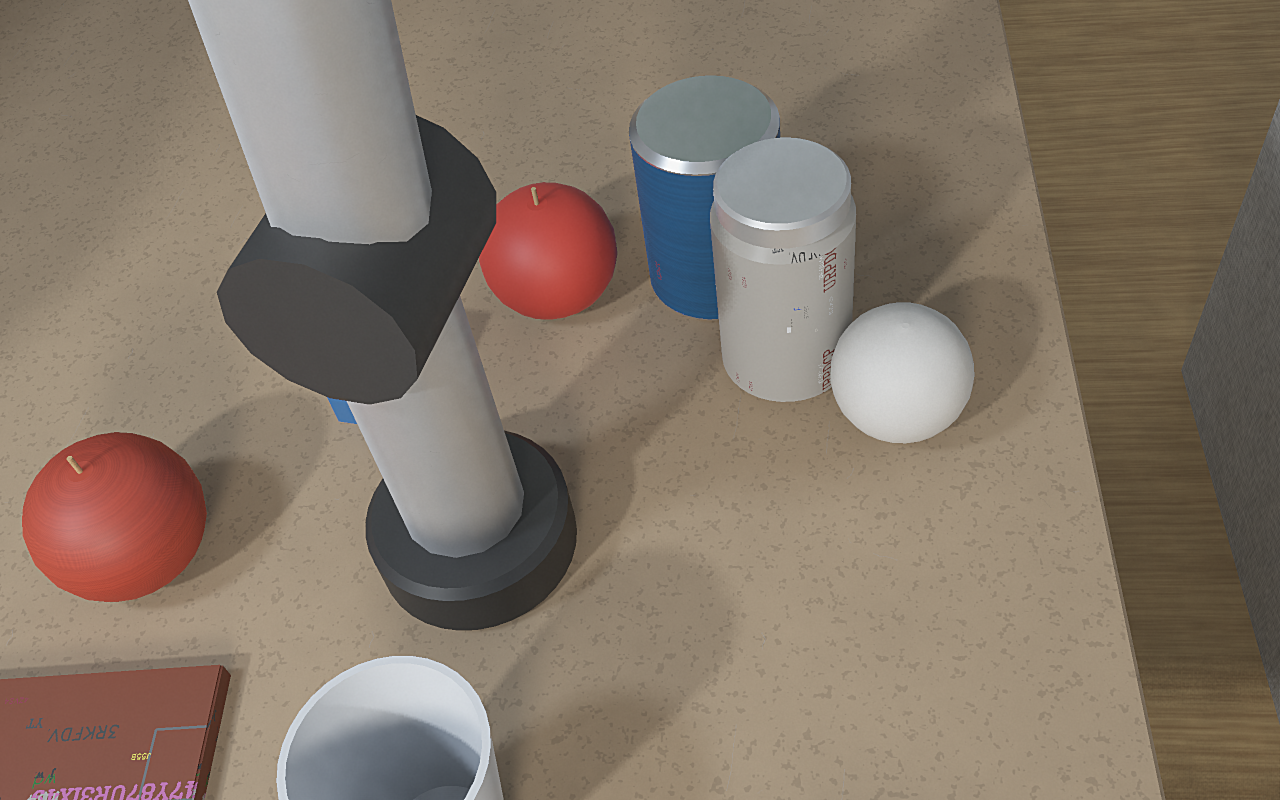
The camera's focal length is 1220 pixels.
distance from camera to the spot at pixel (676, 293)	65 cm
distance between the spot at pixel (75, 81) and the can at (684, 174)	53 cm
the jar at (783, 265) z-depth	54 cm
